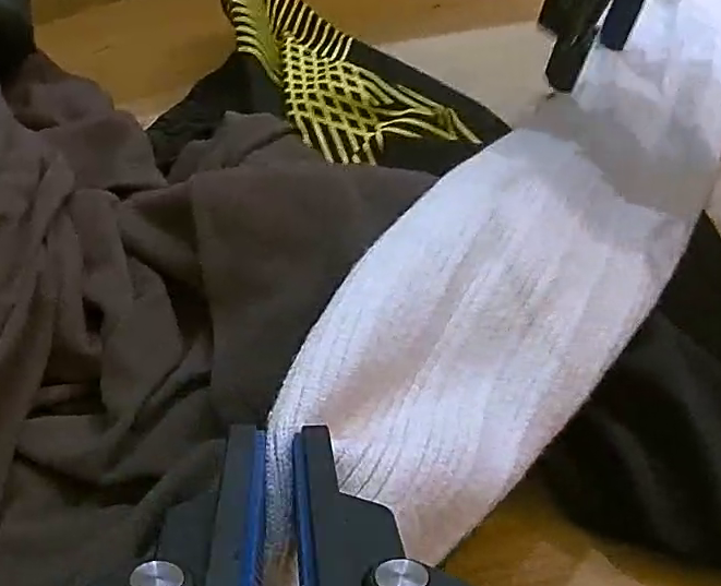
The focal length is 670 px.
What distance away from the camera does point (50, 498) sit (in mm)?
205

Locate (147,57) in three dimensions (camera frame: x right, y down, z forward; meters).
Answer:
(-0.151, -0.170, 0.445)

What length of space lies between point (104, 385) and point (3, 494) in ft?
0.178

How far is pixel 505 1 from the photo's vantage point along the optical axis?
1.448 feet

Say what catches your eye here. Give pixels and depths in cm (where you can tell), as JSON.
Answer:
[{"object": "white ribbed garment", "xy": [512, 270]}, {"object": "black garment", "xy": [719, 455], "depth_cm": 19.9}]

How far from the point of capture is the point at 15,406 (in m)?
0.214

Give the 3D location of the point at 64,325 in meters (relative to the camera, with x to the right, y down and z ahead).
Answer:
(-0.110, 0.013, 0.235)

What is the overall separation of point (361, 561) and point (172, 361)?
16.0cm

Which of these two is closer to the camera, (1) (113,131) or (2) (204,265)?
(2) (204,265)

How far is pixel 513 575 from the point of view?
20.6 cm

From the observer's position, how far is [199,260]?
24.9 centimetres

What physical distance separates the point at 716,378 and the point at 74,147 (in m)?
0.315

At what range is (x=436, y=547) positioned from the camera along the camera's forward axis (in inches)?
6.07

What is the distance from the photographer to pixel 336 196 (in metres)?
0.248

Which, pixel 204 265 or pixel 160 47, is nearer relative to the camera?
pixel 204 265

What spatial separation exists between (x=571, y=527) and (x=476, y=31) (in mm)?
328

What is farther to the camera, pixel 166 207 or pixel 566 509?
pixel 166 207

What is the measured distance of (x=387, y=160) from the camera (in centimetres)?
28.8
